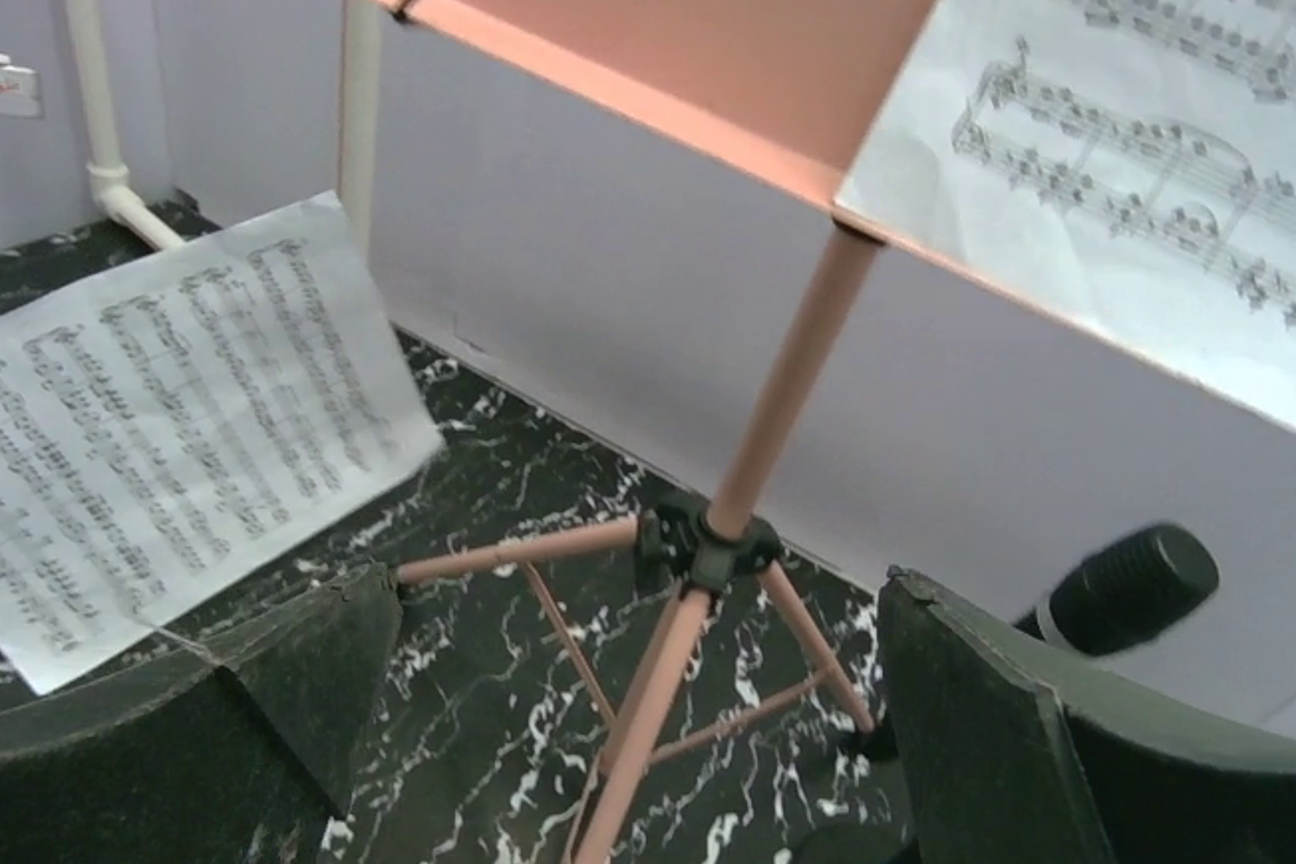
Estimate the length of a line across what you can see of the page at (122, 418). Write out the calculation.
Physical span ≈ 21.5 cm
Endpoints: (58, 292), (212, 595)
Apparent span = √((212 − 58)² + (595 − 292)²) = 340 px
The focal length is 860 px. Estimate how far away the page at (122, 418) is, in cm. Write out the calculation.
Distance = focal length × physical span ÷ apparent span = 860 × 21.5 ÷ 340 = 54.4 cm
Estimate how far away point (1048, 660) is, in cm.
9.8
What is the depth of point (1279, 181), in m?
0.20
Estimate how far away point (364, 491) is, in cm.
66.2
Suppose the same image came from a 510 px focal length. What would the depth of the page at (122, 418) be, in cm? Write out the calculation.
Distance = focal length × physical span ÷ apparent span = 510 × 21.5 ÷ 340 = 32.2 cm
